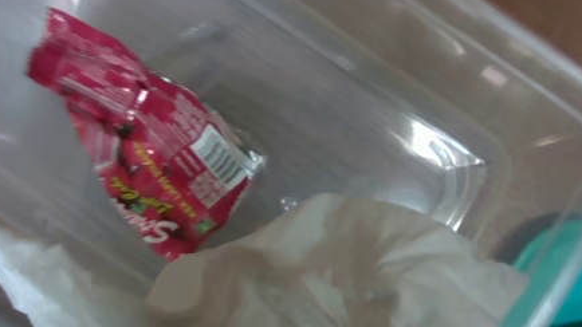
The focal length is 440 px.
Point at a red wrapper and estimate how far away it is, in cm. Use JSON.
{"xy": [173, 165], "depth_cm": 22.0}
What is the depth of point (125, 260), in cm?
25.6
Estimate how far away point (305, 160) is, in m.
0.255
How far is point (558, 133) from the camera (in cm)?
25.7
